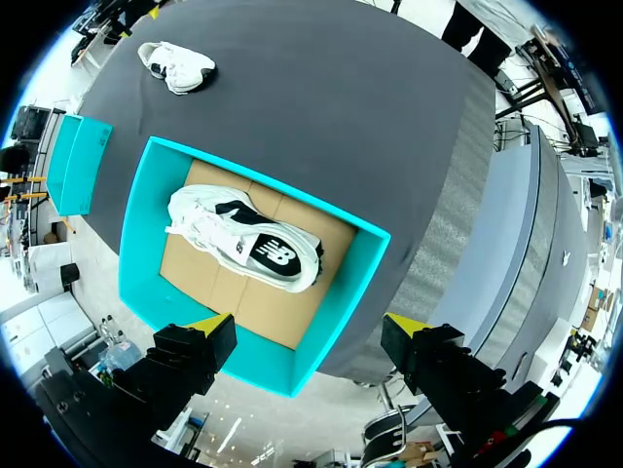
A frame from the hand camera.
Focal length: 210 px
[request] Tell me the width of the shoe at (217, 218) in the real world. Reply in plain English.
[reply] 0.092 metres or so.
